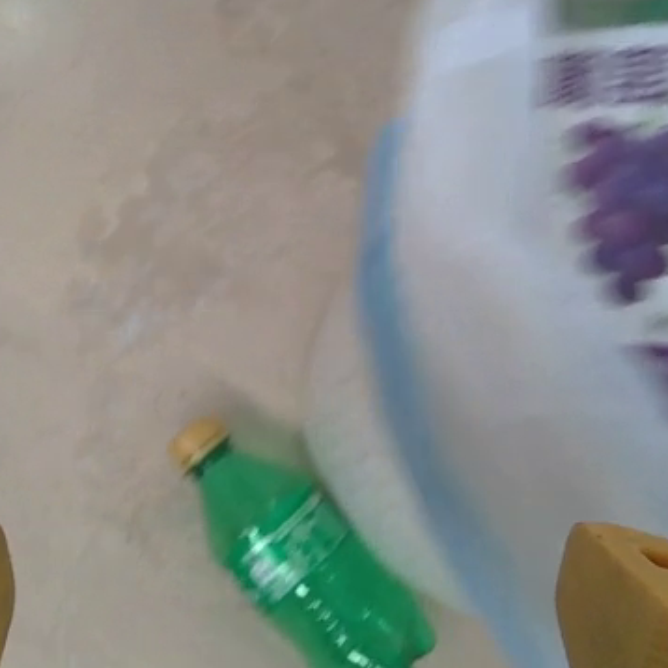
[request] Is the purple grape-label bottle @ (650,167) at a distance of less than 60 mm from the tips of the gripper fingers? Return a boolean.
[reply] False
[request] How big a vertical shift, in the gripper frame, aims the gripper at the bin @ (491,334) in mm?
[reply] Up 7 mm.
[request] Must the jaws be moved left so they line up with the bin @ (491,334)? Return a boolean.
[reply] False
